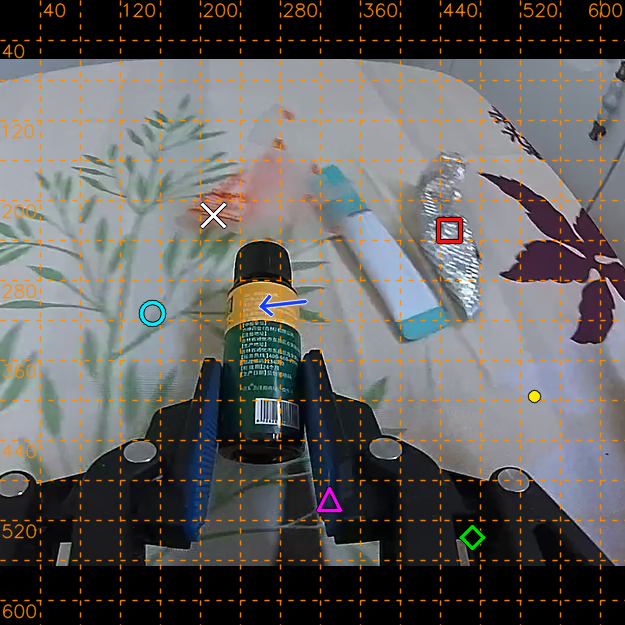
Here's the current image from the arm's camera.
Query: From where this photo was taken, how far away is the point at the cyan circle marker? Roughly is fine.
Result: Depth: 14cm.
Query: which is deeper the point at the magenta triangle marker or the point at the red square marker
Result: The more distant is the point at the red square marker.
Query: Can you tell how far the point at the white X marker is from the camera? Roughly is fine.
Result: 18cm or so.
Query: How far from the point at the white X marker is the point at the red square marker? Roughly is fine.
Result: roughly 10cm
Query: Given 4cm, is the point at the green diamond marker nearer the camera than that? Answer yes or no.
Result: No
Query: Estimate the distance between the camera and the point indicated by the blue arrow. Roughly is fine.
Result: Estimated at 12cm.
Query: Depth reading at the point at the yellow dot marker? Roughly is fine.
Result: 15cm or so.
